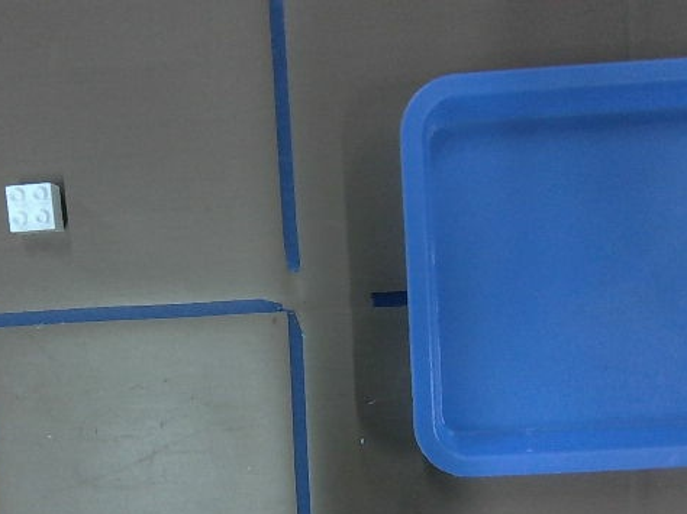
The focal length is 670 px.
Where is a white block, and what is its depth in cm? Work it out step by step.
Position in the image: (35, 209)
Edges: (7, 210), (62, 205)
Size in the image = √((62 - 7)² + (210 - 205)²) = 55 px
Physical size ≈ 3.7 cm
Distance = focal length · physical size / size in the image = 670 · 3.7 / 55 = 45.1 cm
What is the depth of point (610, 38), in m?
0.46
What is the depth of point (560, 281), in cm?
47.2
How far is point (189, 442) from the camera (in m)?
0.50
